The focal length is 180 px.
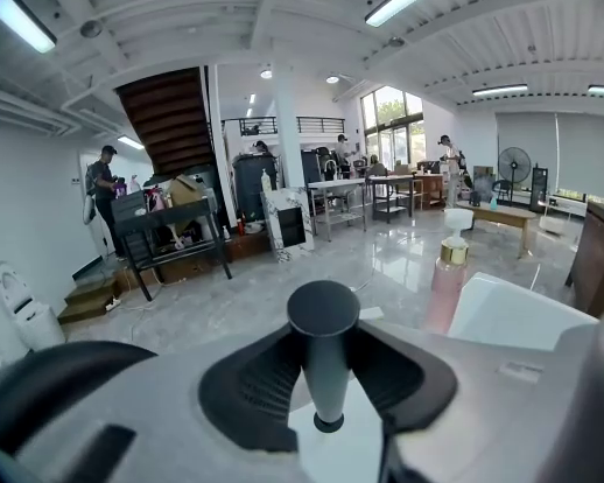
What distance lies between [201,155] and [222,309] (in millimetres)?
3278

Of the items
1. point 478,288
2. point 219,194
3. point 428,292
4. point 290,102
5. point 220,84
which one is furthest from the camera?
point 220,84

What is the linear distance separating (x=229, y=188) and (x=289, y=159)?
0.891 meters

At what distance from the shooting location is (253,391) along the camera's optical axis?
67 mm

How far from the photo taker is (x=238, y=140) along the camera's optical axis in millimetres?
3005

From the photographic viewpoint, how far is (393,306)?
1.103 m

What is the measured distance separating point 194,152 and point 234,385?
4.123 metres

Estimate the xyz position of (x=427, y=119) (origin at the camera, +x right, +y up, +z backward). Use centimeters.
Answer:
(395.4, 395.6, -412.0)

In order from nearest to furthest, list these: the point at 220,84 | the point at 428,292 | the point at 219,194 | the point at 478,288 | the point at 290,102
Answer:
the point at 478,288, the point at 428,292, the point at 290,102, the point at 219,194, the point at 220,84

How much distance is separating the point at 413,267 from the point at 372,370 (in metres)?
1.751

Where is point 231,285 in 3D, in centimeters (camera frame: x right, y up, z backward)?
(-71.7, -44.2, -171.6)

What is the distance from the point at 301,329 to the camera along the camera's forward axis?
2.76 inches

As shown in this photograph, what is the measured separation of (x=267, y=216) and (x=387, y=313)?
60.30 inches

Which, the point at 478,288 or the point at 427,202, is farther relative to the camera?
the point at 427,202

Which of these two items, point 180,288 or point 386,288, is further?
point 180,288

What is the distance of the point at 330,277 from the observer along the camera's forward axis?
1601 millimetres

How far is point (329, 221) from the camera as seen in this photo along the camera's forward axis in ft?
7.934

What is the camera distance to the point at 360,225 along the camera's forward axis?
2.886 metres

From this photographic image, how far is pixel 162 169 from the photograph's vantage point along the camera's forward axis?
3.060 meters

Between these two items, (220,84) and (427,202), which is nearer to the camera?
(427,202)

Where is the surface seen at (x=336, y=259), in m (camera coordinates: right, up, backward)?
(0.377, -0.201, -1.901)

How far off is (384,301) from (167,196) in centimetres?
239.3

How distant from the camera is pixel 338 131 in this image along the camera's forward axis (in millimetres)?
6510
